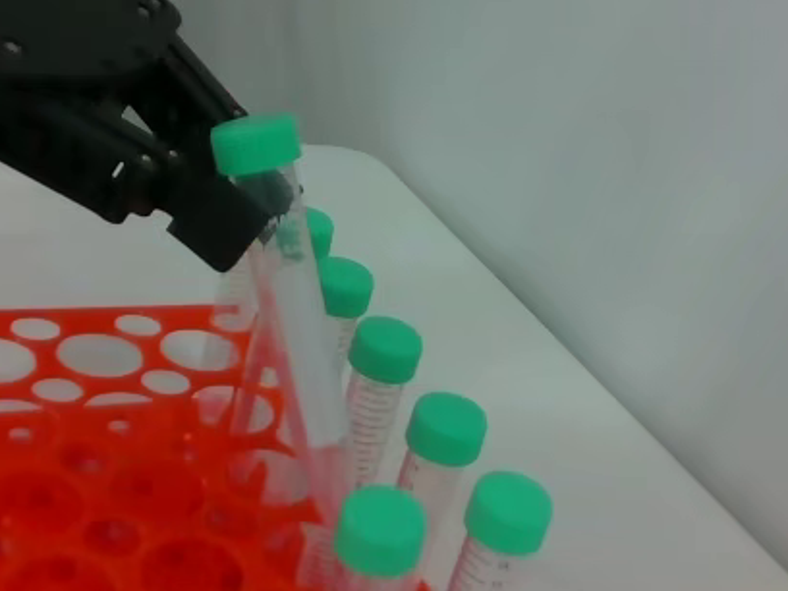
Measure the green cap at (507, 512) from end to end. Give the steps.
Real span ≈ 1.9 cm
Edges: (472, 499), (548, 527)
Span in the image = sqrt((548 - 472)^2 + (527 - 499)^2) = 81 px
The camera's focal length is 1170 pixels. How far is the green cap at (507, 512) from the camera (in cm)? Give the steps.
Depth = focal length * real span / span in the image = 1170 * 1.9 / 81 = 27.4 cm
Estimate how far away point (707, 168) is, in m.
0.524
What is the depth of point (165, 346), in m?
0.448
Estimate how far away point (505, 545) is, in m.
0.276
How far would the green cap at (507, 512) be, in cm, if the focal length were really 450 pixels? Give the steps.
Depth = focal length * real span / span in the image = 450 * 1.9 / 81 = 10.6 cm
